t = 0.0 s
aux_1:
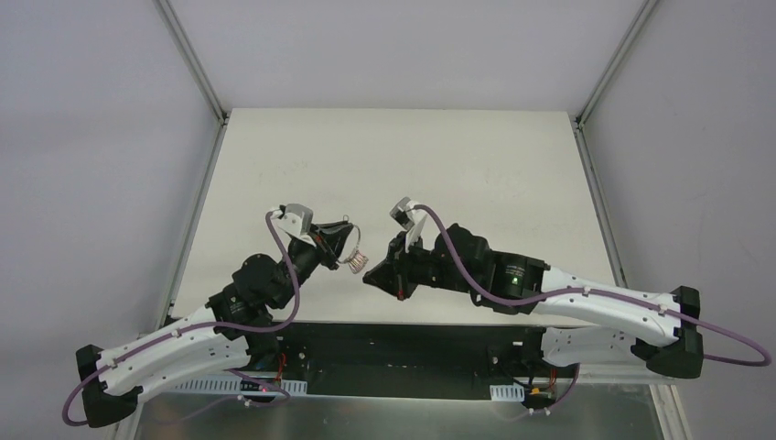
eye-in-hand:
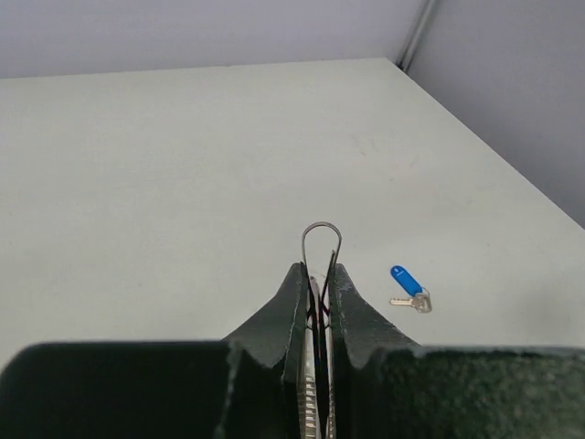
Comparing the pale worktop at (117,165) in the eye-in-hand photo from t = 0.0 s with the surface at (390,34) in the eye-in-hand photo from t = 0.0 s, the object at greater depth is the surface at (390,34) in the eye-in-hand photo from t = 0.0 s.
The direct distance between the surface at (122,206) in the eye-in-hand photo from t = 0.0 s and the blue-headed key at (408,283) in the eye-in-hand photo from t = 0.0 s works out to 354 mm.
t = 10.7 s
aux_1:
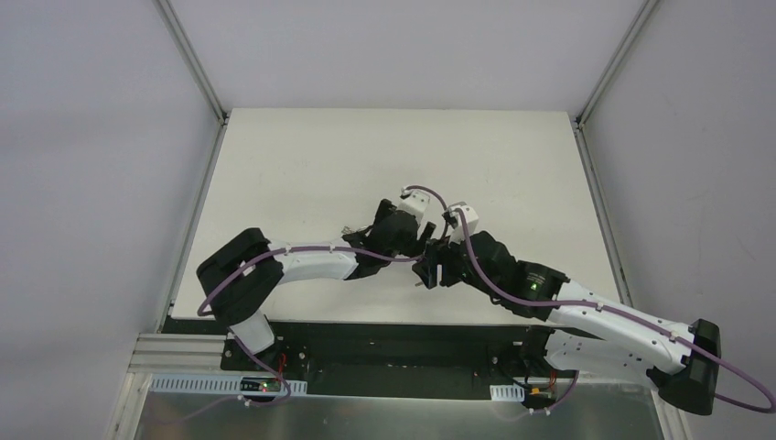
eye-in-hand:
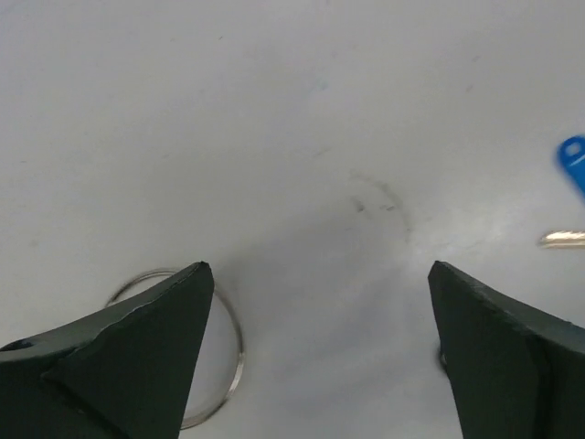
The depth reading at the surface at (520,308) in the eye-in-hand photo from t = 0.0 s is 488 mm.
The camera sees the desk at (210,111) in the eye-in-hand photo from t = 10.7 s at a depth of 225 mm.
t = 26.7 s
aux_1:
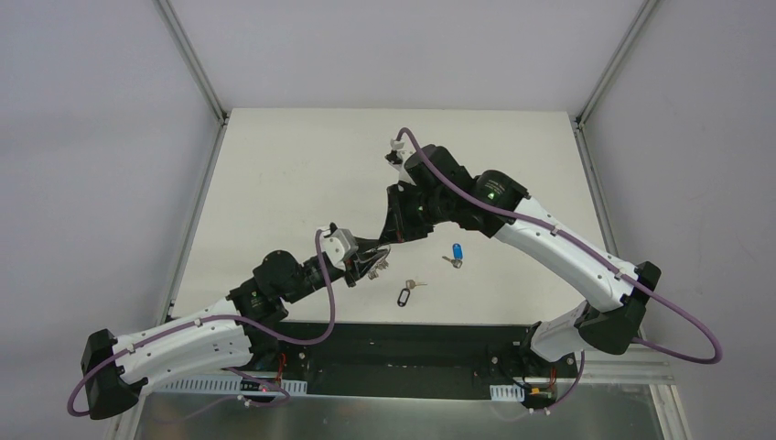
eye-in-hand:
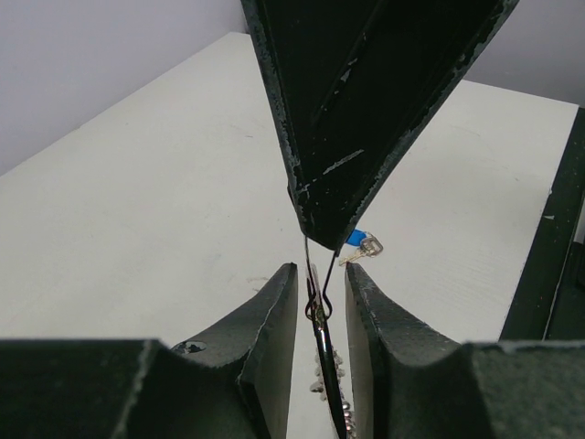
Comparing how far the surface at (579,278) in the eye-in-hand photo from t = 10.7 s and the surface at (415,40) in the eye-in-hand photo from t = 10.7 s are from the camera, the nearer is the surface at (579,278) in the eye-in-hand photo from t = 10.7 s.
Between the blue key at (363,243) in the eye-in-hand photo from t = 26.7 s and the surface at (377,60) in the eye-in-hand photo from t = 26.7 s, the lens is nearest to the surface at (377,60) in the eye-in-hand photo from t = 26.7 s.
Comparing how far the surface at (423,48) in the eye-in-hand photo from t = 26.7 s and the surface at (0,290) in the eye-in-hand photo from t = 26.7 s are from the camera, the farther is the surface at (0,290) in the eye-in-hand photo from t = 26.7 s.
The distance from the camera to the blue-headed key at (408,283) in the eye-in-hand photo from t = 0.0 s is 478 mm.
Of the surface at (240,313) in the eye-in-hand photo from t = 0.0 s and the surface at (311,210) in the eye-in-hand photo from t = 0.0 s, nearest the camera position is the surface at (240,313) in the eye-in-hand photo from t = 0.0 s.
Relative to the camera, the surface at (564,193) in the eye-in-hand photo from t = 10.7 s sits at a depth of 185 mm.
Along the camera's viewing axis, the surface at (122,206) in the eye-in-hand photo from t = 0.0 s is 482 mm out.
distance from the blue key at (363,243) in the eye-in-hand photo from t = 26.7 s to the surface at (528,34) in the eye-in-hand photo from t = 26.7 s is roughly 458 mm
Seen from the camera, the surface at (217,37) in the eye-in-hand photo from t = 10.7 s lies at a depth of 230 mm.
